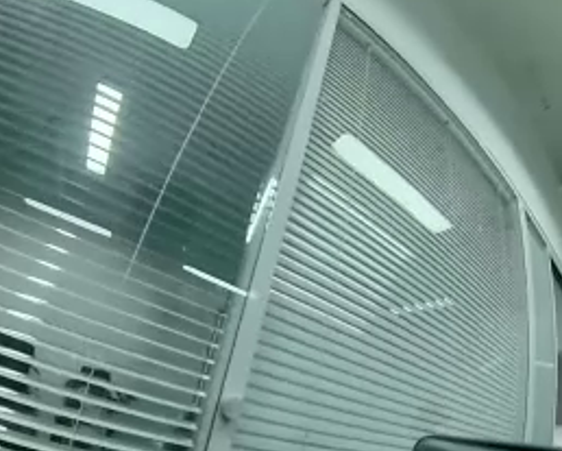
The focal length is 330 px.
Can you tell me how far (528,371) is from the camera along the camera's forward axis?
1.035 meters

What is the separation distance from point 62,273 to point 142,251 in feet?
0.350

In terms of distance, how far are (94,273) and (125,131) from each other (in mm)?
221

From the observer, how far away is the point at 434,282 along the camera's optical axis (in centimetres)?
80.1

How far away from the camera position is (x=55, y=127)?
414 mm

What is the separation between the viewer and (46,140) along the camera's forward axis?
40.1 centimetres

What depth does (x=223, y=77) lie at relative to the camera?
2.060 feet

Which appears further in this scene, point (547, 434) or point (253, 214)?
point (547, 434)

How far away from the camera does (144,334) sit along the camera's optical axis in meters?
0.376

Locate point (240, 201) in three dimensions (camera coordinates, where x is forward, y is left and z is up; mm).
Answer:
(538, 64, 40)

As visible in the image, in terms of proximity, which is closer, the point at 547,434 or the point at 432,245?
the point at 432,245

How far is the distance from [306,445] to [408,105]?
3.484 feet

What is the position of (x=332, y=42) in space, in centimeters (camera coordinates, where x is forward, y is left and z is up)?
(94.1, -14.5, 53.3)

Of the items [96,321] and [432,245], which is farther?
[432,245]

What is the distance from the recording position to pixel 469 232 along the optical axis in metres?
1.033

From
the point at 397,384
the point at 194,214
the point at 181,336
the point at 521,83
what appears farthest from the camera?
the point at 521,83

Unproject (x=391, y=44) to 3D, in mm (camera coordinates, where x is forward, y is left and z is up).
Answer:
(1163, -390, 669)

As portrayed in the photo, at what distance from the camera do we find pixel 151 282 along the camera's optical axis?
16.08 inches

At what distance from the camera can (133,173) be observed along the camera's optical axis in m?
0.454

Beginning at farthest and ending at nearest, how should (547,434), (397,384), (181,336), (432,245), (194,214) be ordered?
(547,434) → (432,245) → (397,384) → (194,214) → (181,336)

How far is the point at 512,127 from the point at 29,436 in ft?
8.988

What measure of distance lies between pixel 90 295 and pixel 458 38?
255.0cm

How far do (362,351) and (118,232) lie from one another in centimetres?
46.5
